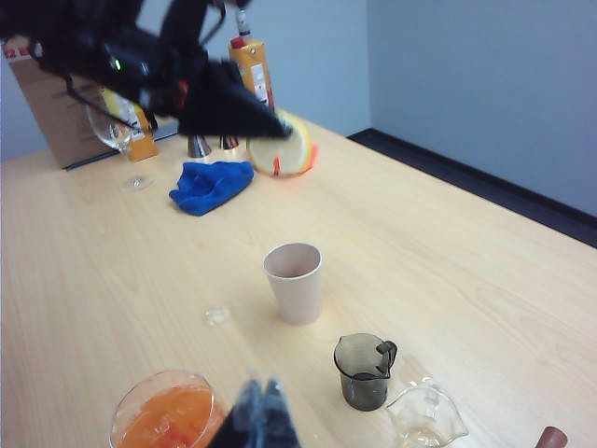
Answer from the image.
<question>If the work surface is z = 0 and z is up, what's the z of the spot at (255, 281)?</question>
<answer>Its height is 0.0 inches.</answer>
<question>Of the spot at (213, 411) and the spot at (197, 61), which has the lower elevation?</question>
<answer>It's the spot at (213, 411).</answer>
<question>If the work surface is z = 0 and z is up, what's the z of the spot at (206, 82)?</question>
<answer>It's 13.6 inches up.</answer>
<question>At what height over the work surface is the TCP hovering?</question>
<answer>I'd estimate 13.6 inches.</answer>
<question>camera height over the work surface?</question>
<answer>The camera is at 16.9 inches.</answer>
